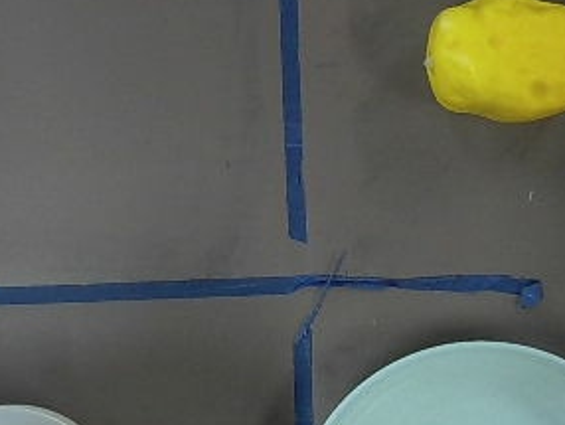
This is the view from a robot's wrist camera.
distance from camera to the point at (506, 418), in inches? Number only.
19.2
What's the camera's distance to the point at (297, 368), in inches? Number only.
19.7
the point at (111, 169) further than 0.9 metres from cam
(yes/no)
no
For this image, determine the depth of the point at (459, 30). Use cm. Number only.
44.2
